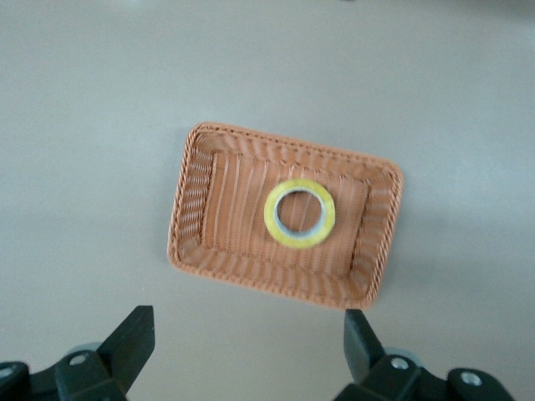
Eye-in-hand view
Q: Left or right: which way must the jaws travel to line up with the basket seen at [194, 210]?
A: left
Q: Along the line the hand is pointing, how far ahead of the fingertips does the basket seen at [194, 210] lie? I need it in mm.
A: 389
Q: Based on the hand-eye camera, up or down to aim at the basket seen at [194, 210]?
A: up
